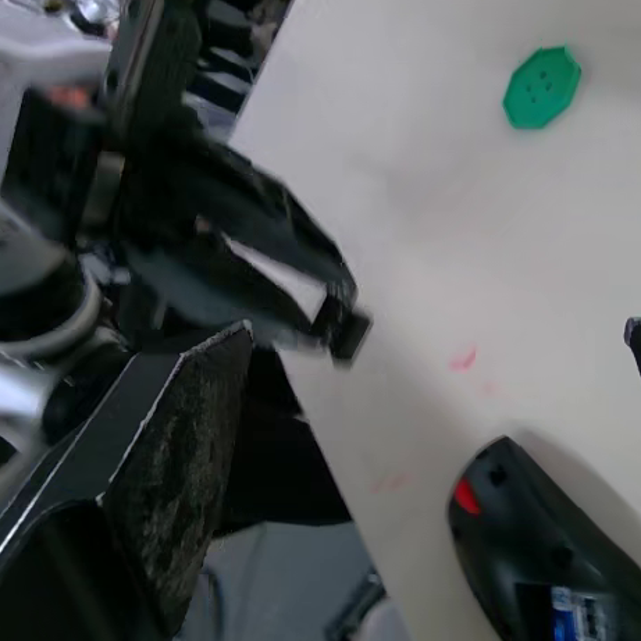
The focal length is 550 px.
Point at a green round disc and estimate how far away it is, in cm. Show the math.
Pixel: (544, 88)
Opposite edges: (508, 117), (573, 59)
Apparent size = sqrt((573 - 508)^2 + (117 - 59)^2) = 87 px
Real size ≈ 4.4 cm
Distance from the camera = focal length * real size / apparent size = 550 * 4.4 / 87 = 27.8 cm
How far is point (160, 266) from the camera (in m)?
0.151
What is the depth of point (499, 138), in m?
0.309
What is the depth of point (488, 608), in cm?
22.6
